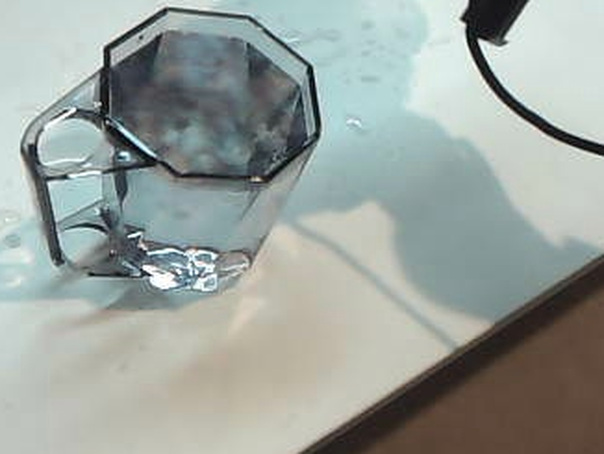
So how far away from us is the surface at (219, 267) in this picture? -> It's about 36.5 cm away.
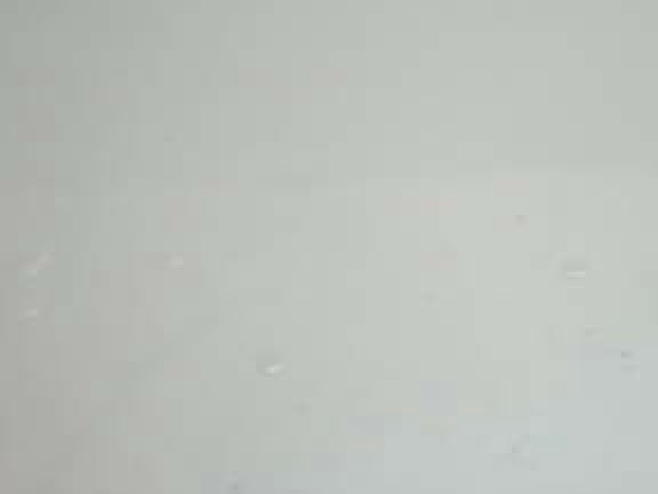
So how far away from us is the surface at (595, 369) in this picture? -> It's about 27.4 cm away.
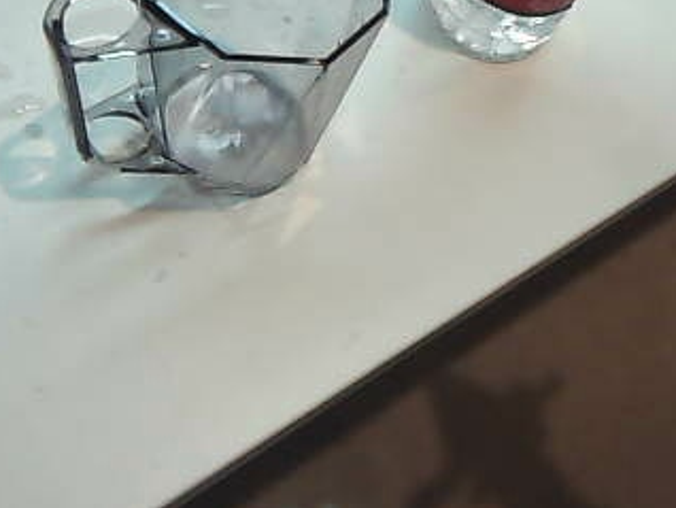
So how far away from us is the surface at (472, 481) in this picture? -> It's about 104.1 cm away.
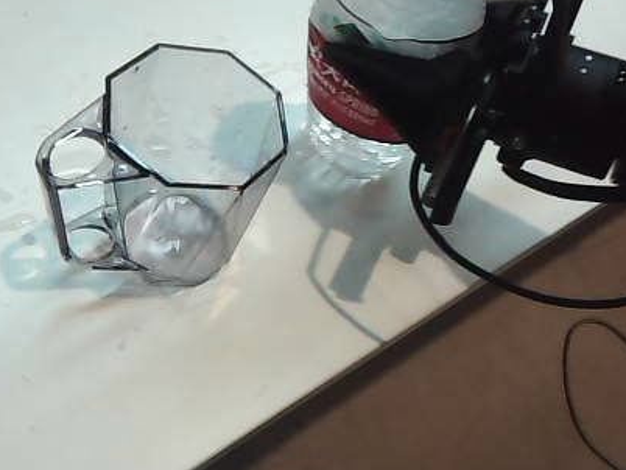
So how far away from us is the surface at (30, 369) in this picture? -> It's about 33.2 cm away.
